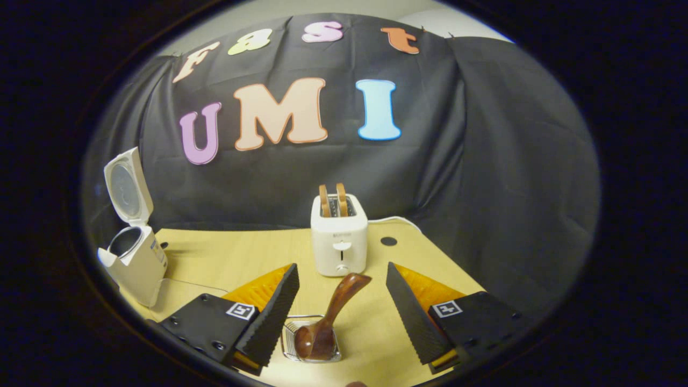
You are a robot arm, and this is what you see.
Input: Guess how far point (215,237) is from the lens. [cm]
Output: 46.7 cm
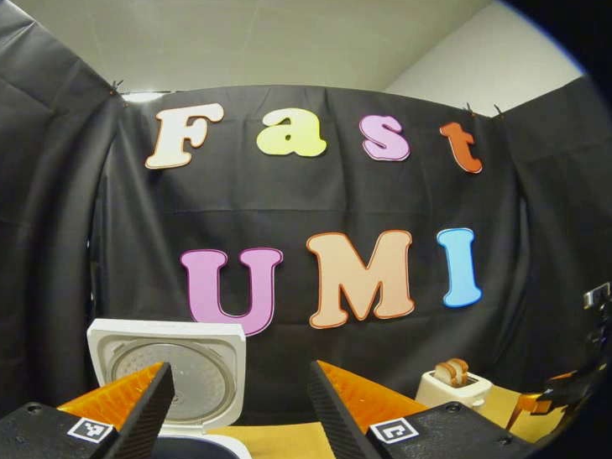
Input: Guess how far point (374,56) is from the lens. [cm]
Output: 165.2 cm
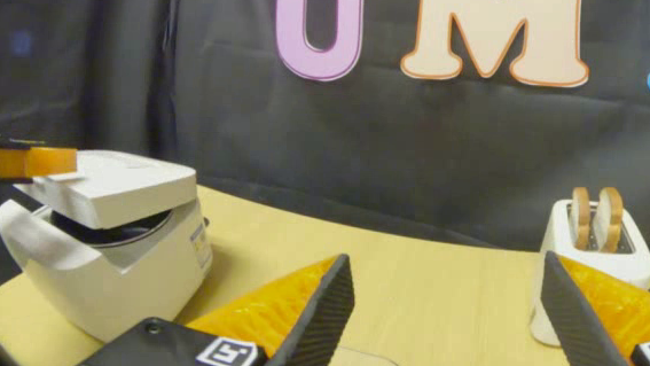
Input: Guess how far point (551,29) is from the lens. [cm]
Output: 47.3 cm
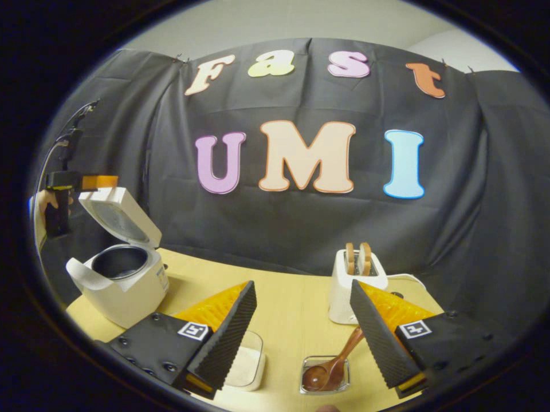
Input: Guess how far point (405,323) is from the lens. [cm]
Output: 6.1 cm
